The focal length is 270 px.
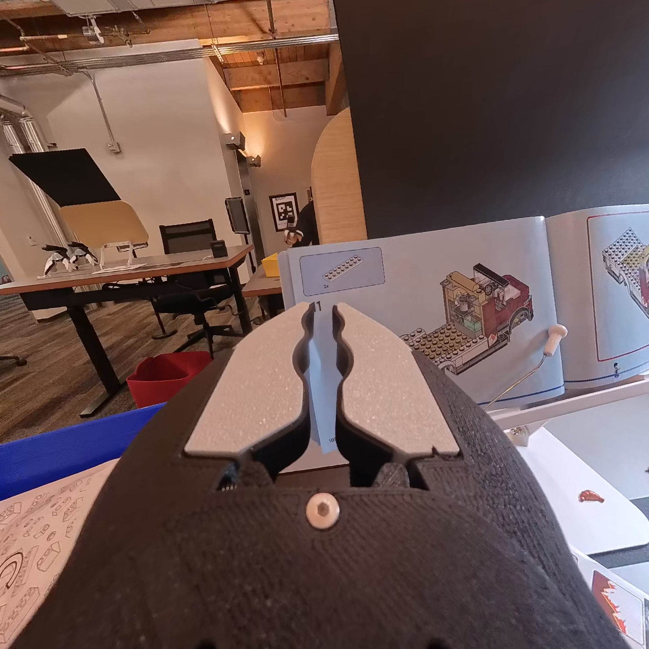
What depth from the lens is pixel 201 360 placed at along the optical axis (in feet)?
5.805

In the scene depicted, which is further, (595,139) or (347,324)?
(595,139)

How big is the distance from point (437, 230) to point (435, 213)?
0.012 meters

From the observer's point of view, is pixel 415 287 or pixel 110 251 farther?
pixel 110 251

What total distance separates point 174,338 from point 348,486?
9.460 feet

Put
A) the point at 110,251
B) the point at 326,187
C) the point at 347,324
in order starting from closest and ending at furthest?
1. the point at 347,324
2. the point at 326,187
3. the point at 110,251

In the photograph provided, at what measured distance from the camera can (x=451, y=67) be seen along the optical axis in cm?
18.2

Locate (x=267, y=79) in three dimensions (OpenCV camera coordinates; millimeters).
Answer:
(-1010, -4312, 4801)

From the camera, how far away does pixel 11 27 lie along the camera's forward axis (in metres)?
2.631

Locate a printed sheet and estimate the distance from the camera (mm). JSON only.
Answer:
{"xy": [35, 527], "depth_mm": 254}

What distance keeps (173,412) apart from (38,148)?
212.02 inches

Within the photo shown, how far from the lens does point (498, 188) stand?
190 mm

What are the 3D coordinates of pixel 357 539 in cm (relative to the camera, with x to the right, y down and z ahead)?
(0.6, 3.6, 4.6)

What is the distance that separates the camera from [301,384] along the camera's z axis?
0.082 meters

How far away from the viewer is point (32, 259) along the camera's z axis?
3.562 metres

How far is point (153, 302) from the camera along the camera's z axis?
2.086 metres

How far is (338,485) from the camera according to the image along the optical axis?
0.327 metres

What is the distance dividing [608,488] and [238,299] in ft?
5.738

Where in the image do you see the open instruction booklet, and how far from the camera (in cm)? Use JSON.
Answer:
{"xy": [439, 281], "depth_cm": 17.9}
